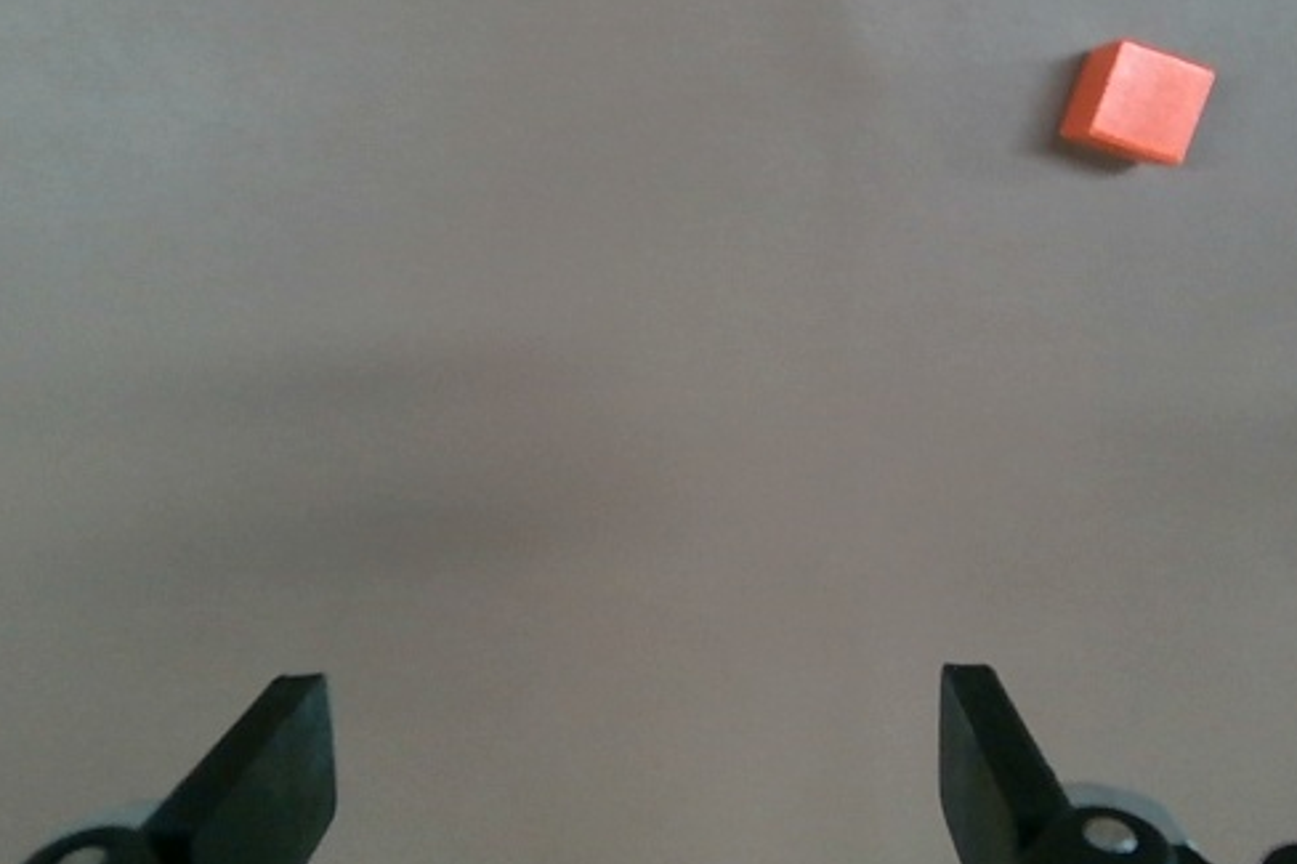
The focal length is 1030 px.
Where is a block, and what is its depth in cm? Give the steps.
Position in the image: (1138, 99)
Edge pixels: (1078, 82), (1196, 122)
Apparent size = sqrt((1196 - 1078)^2 + (122 - 82)^2) = 125 px
Physical size ≈ 6.1 cm
Depth = focal length * physical size / apparent size = 1030 * 6.1 / 125 = 50.3 cm
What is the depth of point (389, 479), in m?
0.580
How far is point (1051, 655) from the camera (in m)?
0.590
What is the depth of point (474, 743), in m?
0.600
